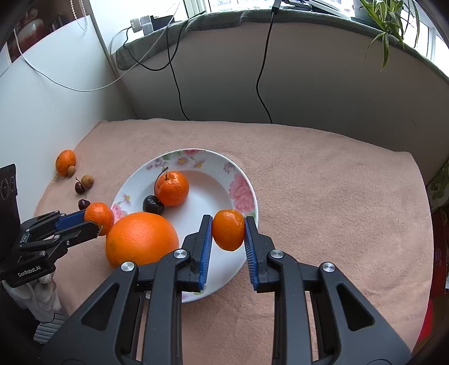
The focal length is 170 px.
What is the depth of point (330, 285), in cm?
5.1
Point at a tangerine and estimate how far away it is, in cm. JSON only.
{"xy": [228, 234], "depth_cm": 10.6}
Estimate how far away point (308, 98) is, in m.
0.32
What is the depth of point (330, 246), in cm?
14.5
